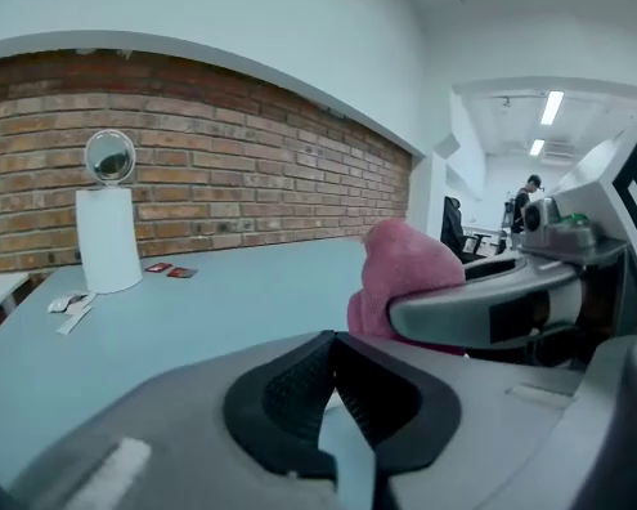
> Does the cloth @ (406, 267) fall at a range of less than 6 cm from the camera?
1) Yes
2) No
2)
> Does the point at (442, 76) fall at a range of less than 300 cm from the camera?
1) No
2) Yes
2)
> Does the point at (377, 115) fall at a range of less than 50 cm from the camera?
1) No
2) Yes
1)
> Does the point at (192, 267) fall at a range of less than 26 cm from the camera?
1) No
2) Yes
1)
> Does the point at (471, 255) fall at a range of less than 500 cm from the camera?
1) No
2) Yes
2)
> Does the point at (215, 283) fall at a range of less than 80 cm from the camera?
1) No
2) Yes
2)
